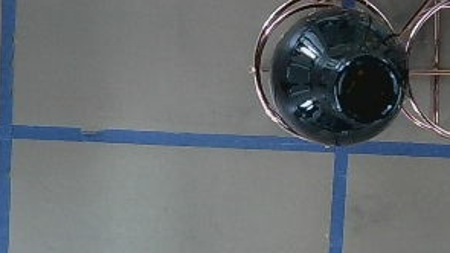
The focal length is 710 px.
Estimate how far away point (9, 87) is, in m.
0.508
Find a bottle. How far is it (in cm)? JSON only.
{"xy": [337, 63], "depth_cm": 27.4}
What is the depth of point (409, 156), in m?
0.521
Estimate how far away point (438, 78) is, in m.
0.516
